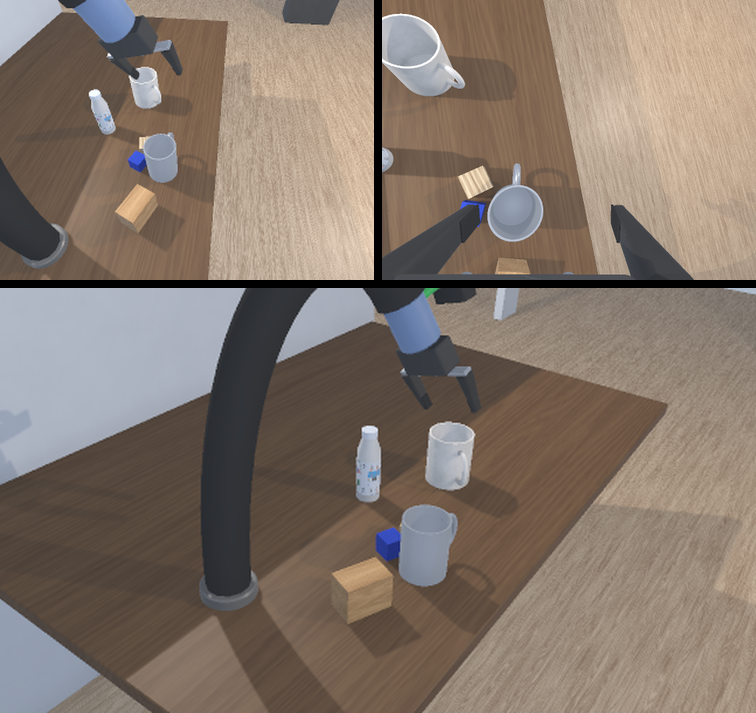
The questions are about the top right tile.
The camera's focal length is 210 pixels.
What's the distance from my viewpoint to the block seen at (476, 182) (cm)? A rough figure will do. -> Close to 36 cm.
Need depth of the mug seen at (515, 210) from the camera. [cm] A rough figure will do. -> I'd estimate 40 cm.
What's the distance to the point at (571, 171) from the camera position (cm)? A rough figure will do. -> Roughly 45 cm.
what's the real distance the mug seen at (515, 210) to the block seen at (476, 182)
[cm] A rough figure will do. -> The distance is about 10 cm.
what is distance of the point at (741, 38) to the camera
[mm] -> Roughly 1758 mm from the viewpoint.
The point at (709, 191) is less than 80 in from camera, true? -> yep
